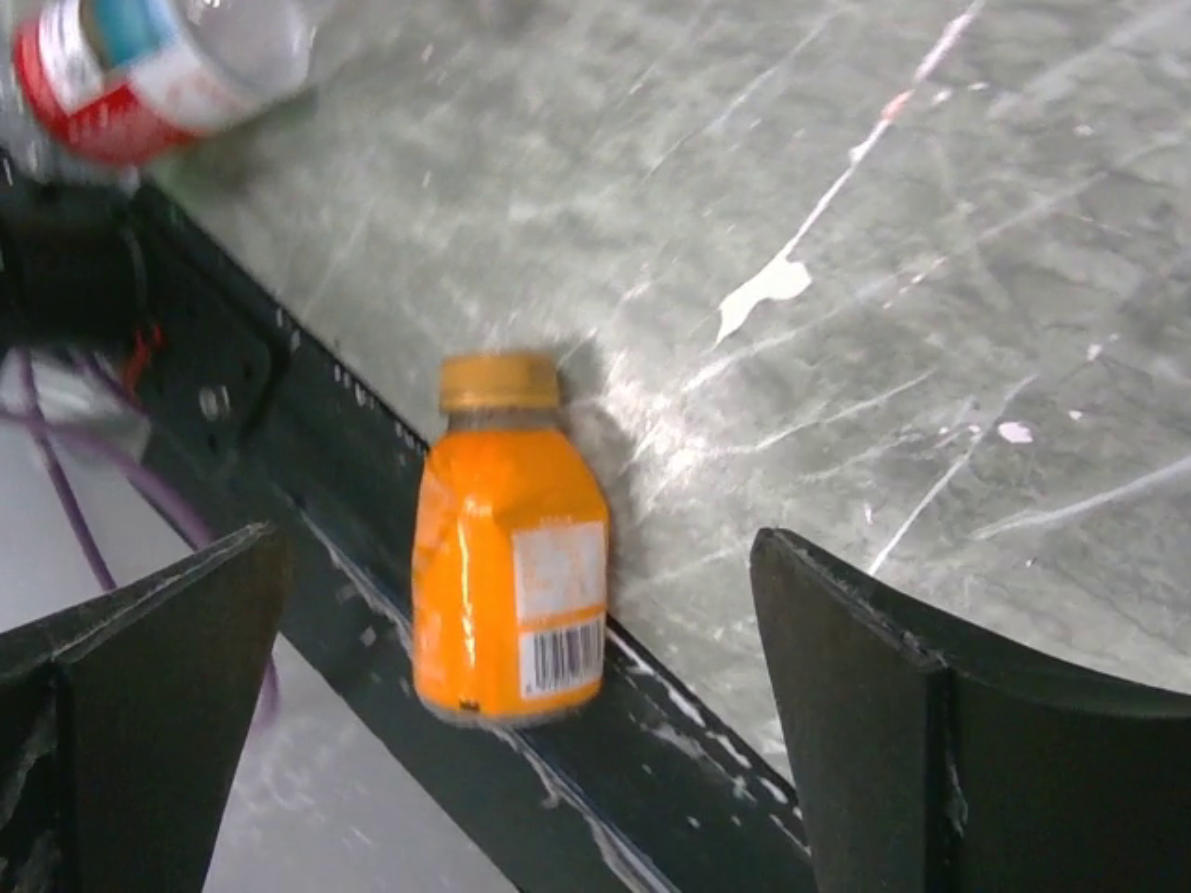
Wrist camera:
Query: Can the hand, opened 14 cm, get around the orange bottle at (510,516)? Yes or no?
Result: Yes.
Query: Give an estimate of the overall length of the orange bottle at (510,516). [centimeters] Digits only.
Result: 11.3
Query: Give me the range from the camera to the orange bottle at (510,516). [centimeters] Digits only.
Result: 24.1
